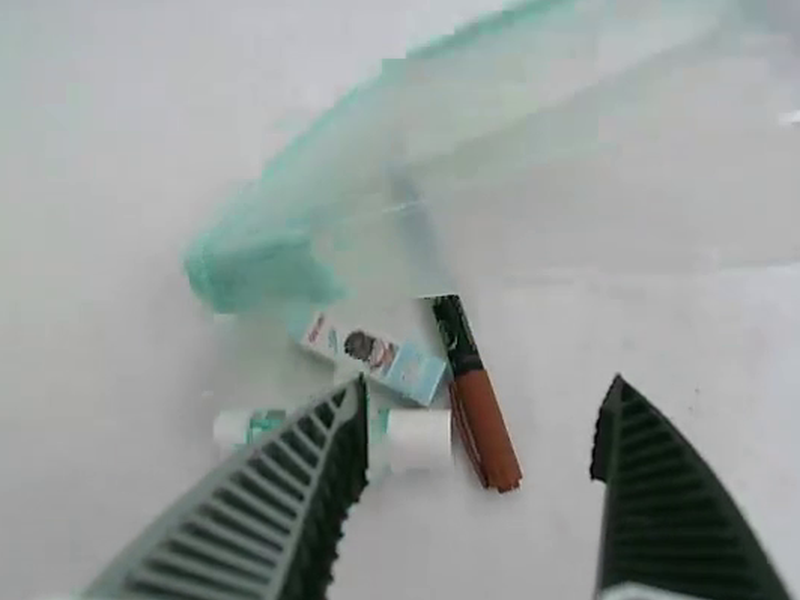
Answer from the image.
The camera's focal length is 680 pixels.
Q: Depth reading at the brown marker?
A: Somewhere near 232 mm.
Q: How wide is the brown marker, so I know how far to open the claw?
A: About 15 mm.
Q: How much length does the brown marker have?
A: close to 70 mm
